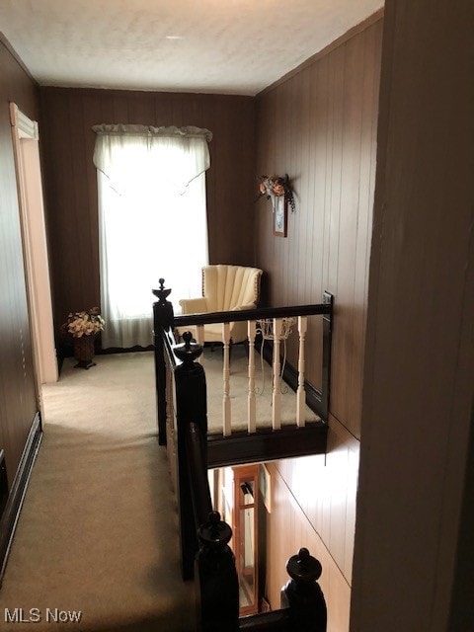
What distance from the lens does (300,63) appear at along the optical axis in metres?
3.78

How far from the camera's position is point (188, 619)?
2.01 metres

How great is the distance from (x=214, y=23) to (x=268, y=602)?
5.39 metres

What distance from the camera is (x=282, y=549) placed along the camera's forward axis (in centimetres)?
488

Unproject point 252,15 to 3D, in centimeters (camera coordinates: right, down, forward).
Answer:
(8, -165, 276)

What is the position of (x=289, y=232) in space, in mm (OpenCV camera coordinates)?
(446, -704, 4234)

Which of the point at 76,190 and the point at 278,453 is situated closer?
the point at 278,453

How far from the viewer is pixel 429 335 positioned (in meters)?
0.38

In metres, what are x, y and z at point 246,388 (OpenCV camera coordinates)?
(0.08, 0.59, 4.10)

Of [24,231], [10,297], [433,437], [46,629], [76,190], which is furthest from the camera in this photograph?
[76,190]

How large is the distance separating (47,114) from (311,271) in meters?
2.87

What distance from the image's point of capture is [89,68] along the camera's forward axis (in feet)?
13.0

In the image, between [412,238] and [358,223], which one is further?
[358,223]

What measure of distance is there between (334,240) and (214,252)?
6.82 ft

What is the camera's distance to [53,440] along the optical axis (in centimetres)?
331

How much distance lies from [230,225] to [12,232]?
8.60ft

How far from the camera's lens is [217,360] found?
4.86 m

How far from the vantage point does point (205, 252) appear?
5164mm

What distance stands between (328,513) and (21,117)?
3517mm

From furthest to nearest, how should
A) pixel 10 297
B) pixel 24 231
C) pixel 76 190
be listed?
pixel 76 190, pixel 24 231, pixel 10 297

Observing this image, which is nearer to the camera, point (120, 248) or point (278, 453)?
point (278, 453)

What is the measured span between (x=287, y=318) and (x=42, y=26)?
2397 millimetres

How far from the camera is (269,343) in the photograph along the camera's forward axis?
480 centimetres
